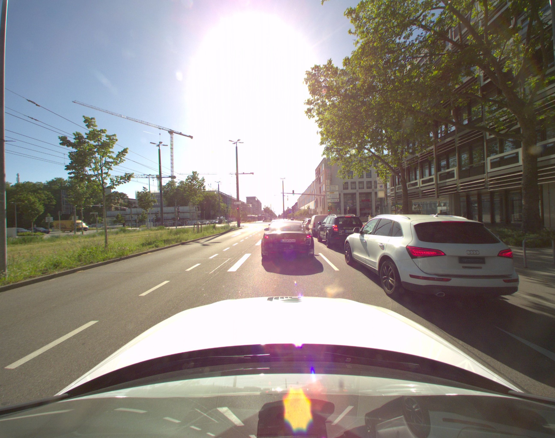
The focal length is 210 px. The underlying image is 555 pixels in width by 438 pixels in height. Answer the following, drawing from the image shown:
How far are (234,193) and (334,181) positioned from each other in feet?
144

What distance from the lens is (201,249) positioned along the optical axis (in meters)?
10.5

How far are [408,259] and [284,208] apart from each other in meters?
66.9

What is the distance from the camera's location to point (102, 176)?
366 inches

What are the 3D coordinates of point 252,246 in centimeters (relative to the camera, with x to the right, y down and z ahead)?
(-163, 157, 1156)

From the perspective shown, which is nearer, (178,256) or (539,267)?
(539,267)

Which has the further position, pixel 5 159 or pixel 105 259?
pixel 105 259

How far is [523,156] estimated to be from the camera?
9.76 meters

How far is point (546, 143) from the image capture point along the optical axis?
12.5 meters

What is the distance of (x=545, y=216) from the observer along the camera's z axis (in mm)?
13587

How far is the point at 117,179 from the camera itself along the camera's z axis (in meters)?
10.1

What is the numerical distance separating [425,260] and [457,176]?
20.6m

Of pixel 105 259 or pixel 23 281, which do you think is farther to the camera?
pixel 105 259

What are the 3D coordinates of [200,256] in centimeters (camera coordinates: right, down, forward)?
(-330, 158, 852)

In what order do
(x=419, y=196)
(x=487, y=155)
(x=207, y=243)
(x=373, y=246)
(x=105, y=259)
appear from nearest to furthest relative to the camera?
(x=373, y=246) → (x=105, y=259) → (x=207, y=243) → (x=487, y=155) → (x=419, y=196)

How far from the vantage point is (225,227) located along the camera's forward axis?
26.1 meters

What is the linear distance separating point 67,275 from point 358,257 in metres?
8.14

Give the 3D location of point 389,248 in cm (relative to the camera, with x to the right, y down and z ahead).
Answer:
(213, 60, 408)

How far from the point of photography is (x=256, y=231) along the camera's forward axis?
23302 millimetres

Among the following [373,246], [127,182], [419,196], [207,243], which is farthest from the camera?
[419,196]

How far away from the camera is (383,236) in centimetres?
456

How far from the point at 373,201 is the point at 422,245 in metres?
70.5

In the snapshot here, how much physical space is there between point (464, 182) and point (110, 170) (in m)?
25.7
